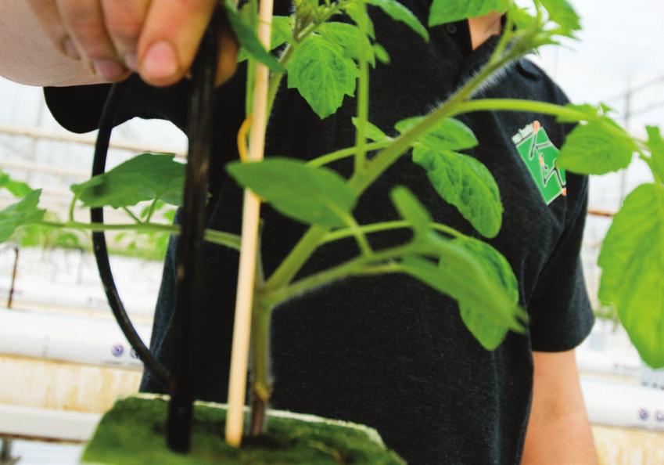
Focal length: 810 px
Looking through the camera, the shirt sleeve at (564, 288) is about 797 millimetres away.
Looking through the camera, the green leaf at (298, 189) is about 279 millimetres away.
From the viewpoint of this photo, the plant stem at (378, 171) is 318 millimetres away.
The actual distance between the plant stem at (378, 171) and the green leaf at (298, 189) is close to 50 millimetres.
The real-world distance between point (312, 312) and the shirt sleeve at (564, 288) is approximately 288 millimetres.
